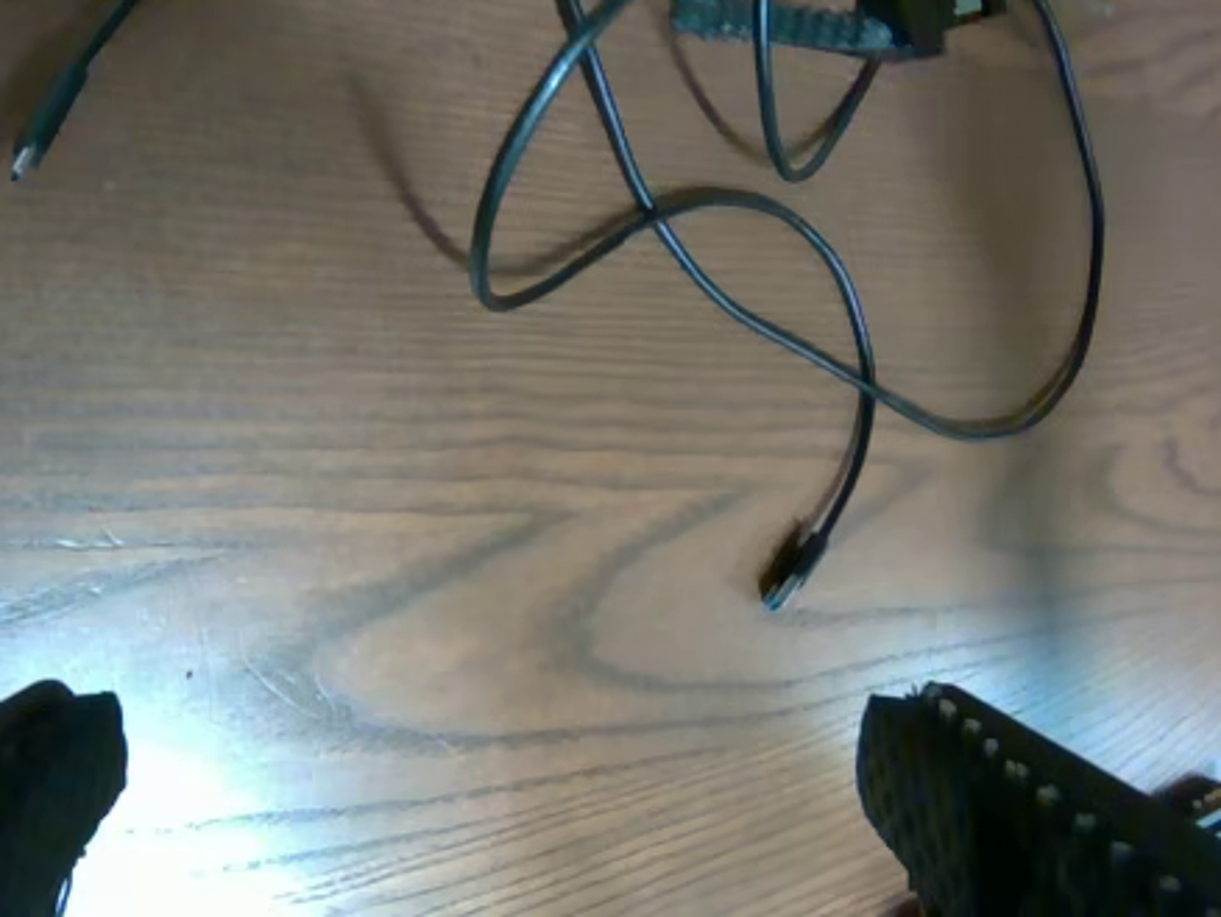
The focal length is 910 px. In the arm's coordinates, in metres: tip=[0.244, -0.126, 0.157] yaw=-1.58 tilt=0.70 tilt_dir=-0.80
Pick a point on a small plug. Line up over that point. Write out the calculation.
Small plug: pixel (804, 550)
Going straight down, the gripper lands at: (167, 546)
Gap right in the picture ≈ 0.241 m
Gap up in the picture ≈ -0.016 m
Picture right, in the arm's axes = (cos(yaw), sin(yaw)) = (cos(-1.58), sin(-1.58)) = (-0.009, -1.000)
Picture up, in the arm's axes = (-sin(yaw), cos(yaw)) = (1.000, -0.009)
Move = gap right · picture right + gap up · picture up = 0.241 · (-0.009, -1.000) + (-0.016) · (1.000, -0.009) = (-0.018, -0.241) m
Target = tip + move = (0.244, -0.126) + (-0.018, -0.241) = (0.226, -0.367) m
Distance to move = √((-0.018)² + (-0.241)²) = 0.242 m
Lined up to begin with (within 0.02 m)? 0.242 ≥ 0.02, so no
